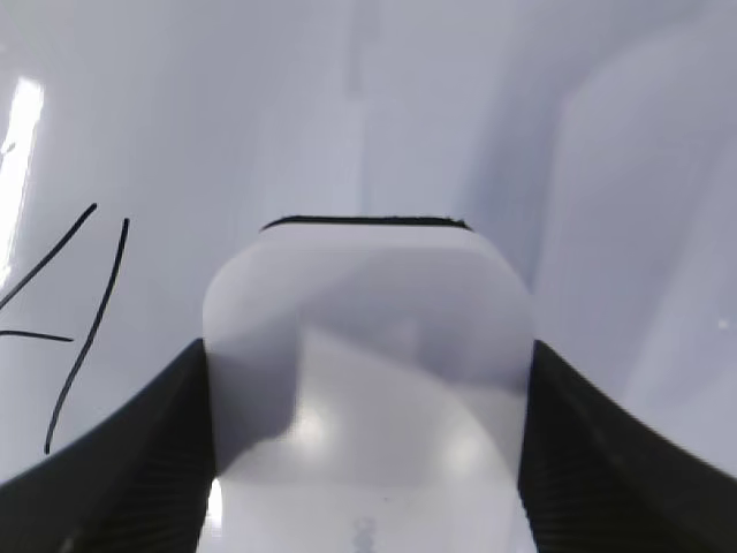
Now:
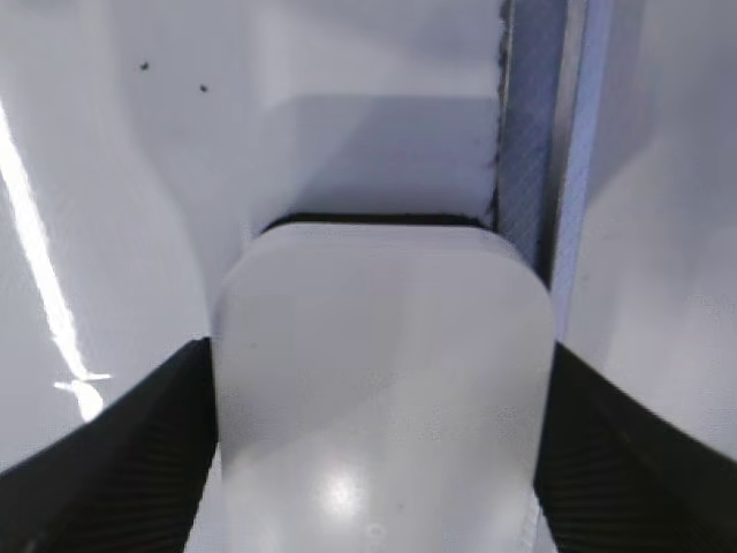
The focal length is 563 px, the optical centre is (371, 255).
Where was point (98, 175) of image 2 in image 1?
[658, 231]
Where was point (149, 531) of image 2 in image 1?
on the gripper
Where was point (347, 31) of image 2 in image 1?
out of view
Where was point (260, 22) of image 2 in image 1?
out of view
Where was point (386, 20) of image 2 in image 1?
out of view
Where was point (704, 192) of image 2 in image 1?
out of view
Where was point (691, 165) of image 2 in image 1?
out of view
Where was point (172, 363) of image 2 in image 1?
on the gripper
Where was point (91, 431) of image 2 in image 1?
on the gripper
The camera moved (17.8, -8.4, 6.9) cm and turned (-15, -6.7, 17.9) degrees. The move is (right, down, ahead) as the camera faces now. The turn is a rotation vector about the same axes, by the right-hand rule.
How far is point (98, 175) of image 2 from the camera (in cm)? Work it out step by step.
In image 1: (658, 231)
Lens distortion: small
Without the rotation = (658, 231) rotated by (15, 6.7, -17.9) degrees = (721, -41)
Shift in x = 721 - 98 = 623 px
Pixels from centre = 721 - 371 = 350 px
Depth = (focal length * move right - pixels from centre * move ahead) / shift = (563 * 17.8 - 350 * 6.9) / 623 = (10021.4 - 2415) / 623 = 7606.4 / 623 = 12.2 cm
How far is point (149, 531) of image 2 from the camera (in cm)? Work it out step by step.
In image 1: it moves with the camera, so can't triangulate
Depth ≈ 8.3 cm
